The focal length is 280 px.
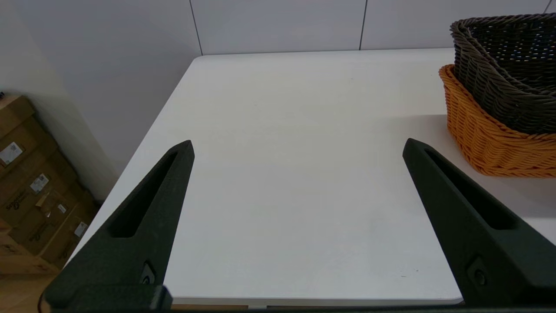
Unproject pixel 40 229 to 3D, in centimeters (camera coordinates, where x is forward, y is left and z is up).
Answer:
(89.7, 78.2, -22.4)

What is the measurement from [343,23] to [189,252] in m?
0.599

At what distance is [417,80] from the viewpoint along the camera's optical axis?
1.897 ft

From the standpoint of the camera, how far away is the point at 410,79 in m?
0.582

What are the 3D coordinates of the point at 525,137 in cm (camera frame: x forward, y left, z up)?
(30.7, -26.9, 2.6)

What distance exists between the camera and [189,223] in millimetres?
333

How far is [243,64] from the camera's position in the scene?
25.80 inches

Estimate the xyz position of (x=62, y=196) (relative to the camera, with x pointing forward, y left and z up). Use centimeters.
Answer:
(97.6, 77.4, -12.8)

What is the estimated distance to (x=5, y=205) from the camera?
0.790 meters

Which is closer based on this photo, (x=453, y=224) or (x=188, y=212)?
(x=453, y=224)

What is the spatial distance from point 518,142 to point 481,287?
319mm

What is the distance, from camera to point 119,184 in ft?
1.257

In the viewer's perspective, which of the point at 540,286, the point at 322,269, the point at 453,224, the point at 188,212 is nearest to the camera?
the point at 540,286

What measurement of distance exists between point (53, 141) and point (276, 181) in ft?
3.110

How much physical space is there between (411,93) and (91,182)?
1113 mm

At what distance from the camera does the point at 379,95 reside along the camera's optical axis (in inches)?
21.08

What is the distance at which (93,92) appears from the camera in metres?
0.774

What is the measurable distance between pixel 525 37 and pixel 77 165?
1250mm

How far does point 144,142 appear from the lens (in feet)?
1.470

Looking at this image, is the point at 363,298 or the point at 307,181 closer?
the point at 363,298

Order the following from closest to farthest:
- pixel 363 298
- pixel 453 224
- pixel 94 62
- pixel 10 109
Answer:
pixel 453 224 < pixel 363 298 < pixel 94 62 < pixel 10 109

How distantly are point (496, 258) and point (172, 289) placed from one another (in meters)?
0.281
